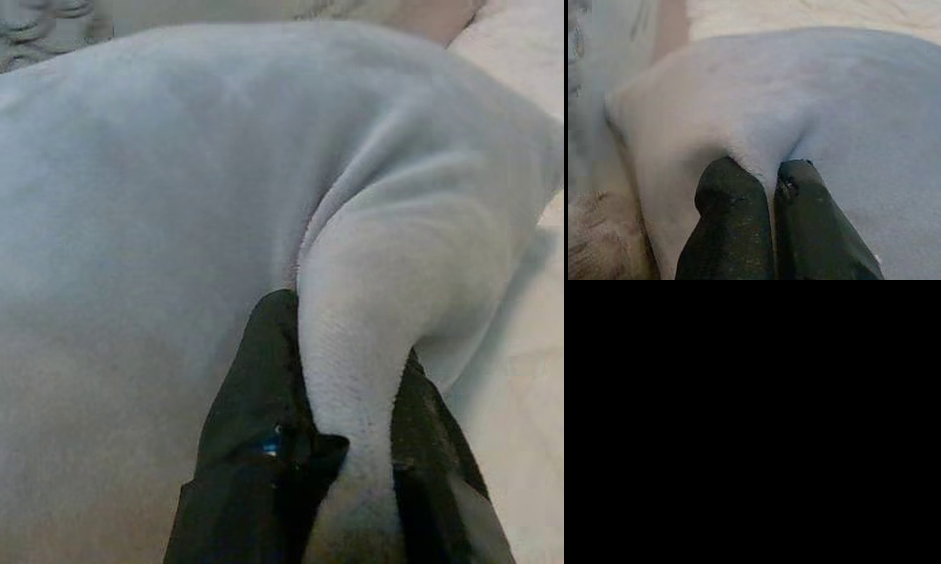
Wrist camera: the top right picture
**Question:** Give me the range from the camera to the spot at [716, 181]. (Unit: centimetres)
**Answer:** 8.0

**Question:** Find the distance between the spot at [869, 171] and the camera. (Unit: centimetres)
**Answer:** 11.2

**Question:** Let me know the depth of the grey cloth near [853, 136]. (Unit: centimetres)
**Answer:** 11.7

